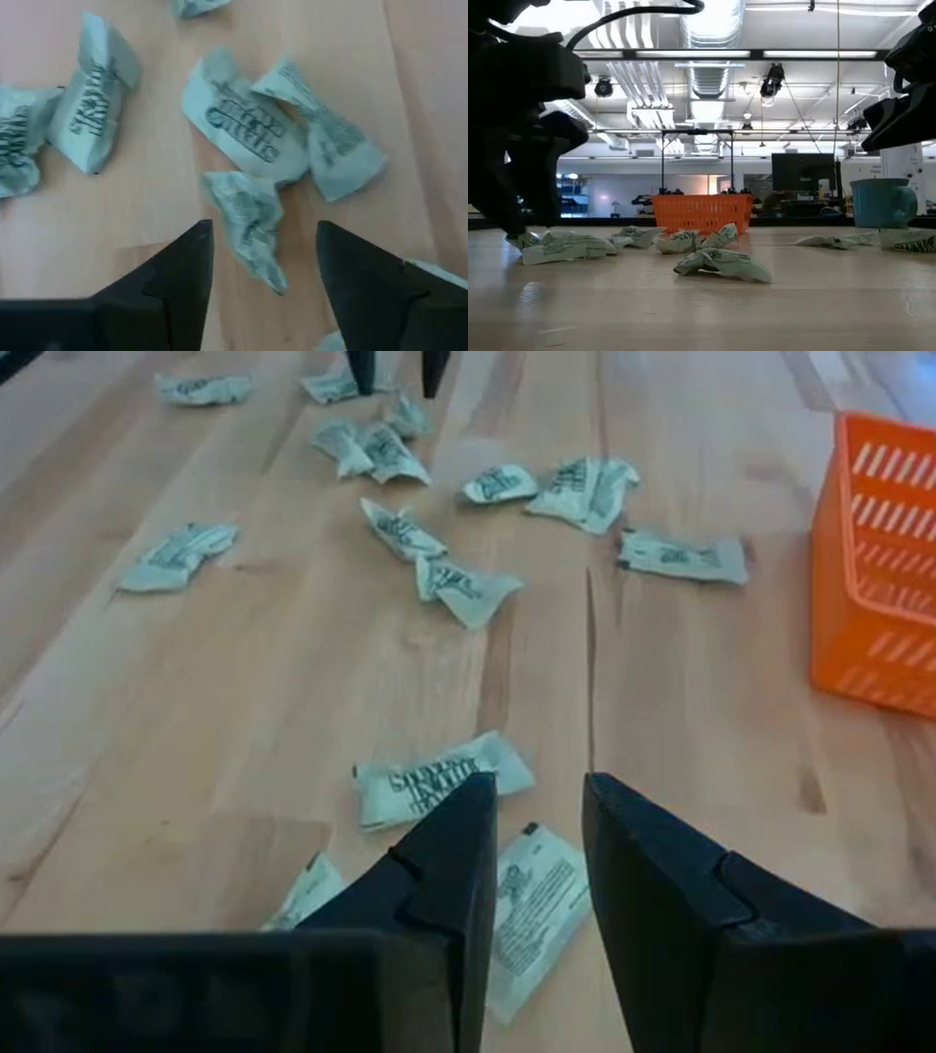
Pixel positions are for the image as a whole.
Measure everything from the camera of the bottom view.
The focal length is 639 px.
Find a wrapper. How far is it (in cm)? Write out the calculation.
Position in the image: (537, 907)
Opposite edges: (535, 992), (549, 831)
Span in pixels = √((549 - 535)² + (992 - 831)²) = 162 px
Physical span ≈ 5.1 cm
Distance = focal length · physical span / span in pixels = 639 · 5.1 / 162 = 20.1 cm
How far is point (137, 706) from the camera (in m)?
0.241
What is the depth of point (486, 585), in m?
0.274
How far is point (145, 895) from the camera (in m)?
0.196
